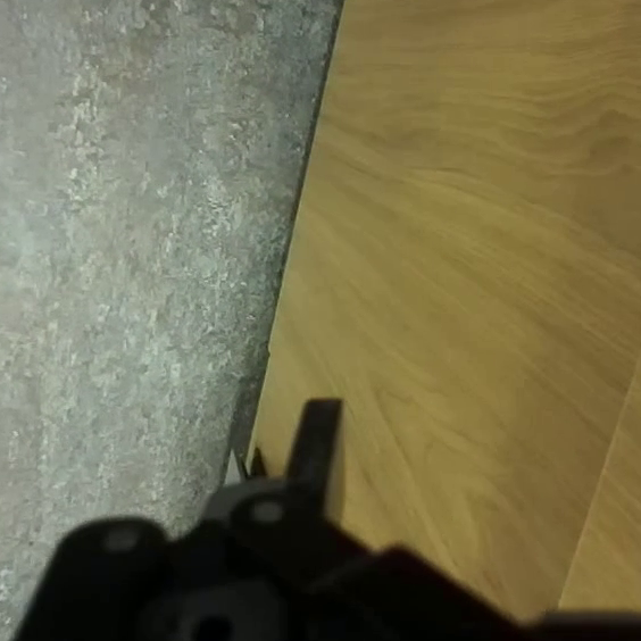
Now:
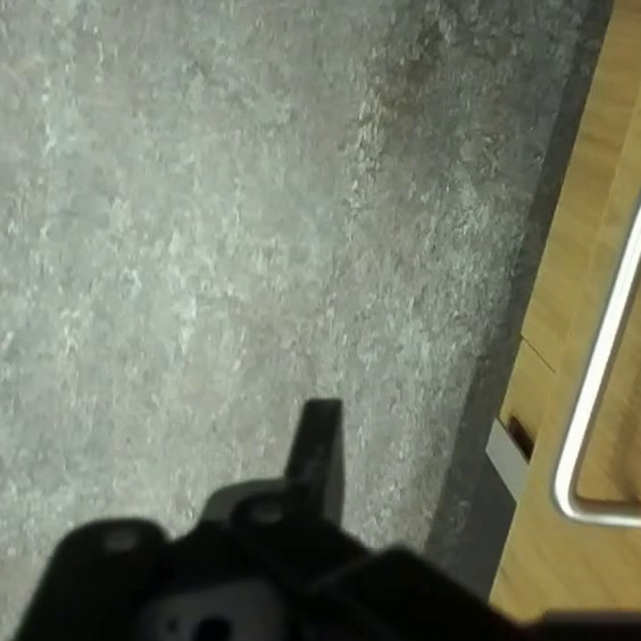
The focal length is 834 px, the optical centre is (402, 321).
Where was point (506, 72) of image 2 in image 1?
[252, 48]
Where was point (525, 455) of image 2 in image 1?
hidden
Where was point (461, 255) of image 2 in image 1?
[212, 260]
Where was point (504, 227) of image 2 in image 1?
[261, 229]
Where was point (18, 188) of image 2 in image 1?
out of view
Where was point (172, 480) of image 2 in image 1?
out of view
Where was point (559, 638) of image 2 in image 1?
on the gripper
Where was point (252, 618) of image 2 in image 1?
on the gripper
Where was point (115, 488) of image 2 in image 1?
out of view
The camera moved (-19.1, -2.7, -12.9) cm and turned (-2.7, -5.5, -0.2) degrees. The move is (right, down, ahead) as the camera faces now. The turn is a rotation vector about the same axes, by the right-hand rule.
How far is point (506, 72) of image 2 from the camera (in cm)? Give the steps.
In image 1: (252, 48)
Lens distortion: small
Corrected for the turn = (252, 48) rotated by (2.7, 5.5, 0.2) degrees = (333, 7)
Parallax in x = 333 - 506 = -173 px
Pixels from centre = 333 - 402 = -69 px
Depth = (focal length × move right - pixels from centre × move ahead) / parallax = (834 × (-19.1) - (-69) × (-12.9)) / (-173) = (-15929.4 - 890.1) / (-173) = -16819.5 / (-173) = 97.2 cm
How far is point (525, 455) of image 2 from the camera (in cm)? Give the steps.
In image 1: hidden, so can't triangulate
Estimated depth ≈ 88.6 cm
